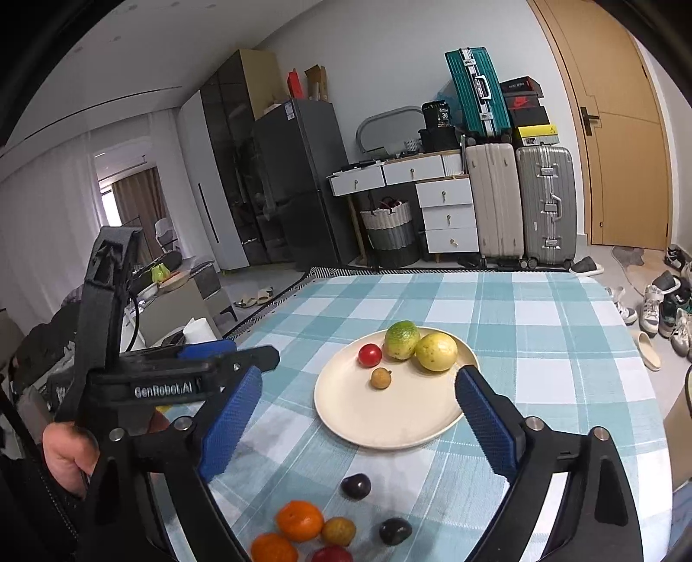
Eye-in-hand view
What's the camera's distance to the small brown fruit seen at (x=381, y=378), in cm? 30.4 centimeters
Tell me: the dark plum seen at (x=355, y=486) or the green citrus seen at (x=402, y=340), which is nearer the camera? the dark plum
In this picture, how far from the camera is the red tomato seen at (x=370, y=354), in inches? 13.7 inches
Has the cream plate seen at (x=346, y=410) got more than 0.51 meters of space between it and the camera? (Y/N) N
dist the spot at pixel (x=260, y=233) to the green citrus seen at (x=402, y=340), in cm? 258.9 centimeters
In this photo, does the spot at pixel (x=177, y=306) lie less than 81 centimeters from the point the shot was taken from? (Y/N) N
